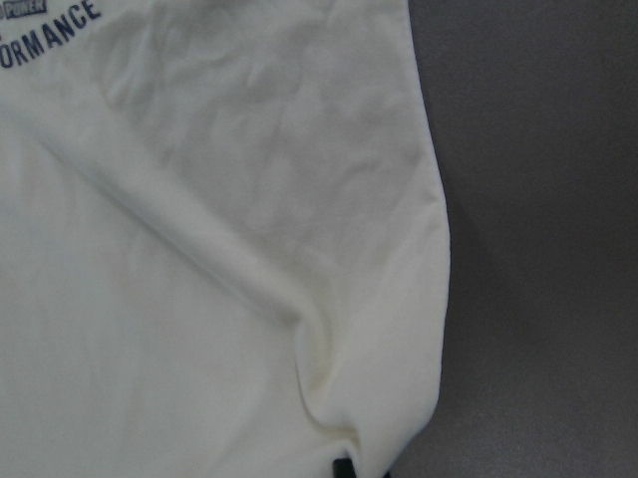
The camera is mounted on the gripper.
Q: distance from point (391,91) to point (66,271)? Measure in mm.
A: roughly 161 mm
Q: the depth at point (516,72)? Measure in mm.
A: roughly 177 mm
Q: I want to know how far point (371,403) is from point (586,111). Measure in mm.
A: roughly 139 mm
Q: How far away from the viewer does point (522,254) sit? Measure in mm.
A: roughly 184 mm
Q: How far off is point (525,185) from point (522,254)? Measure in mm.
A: roughly 27 mm
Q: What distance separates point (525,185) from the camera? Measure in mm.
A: roughly 181 mm
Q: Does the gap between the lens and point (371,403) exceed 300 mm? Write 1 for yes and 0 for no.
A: 0
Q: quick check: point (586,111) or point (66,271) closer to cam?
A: point (586,111)
